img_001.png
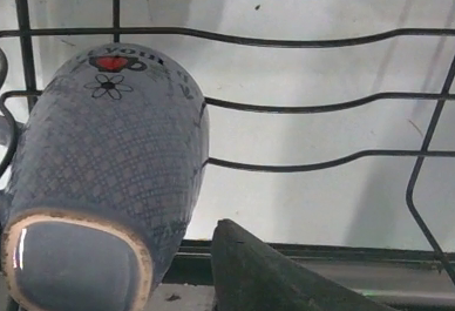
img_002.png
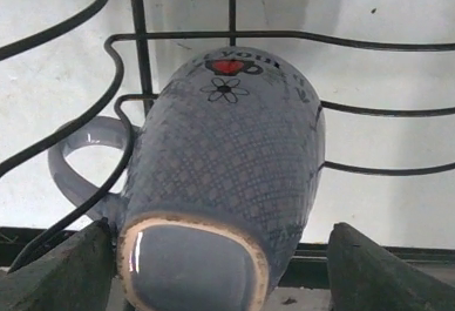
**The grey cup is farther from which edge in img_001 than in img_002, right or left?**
right

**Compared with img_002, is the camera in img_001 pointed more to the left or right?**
right

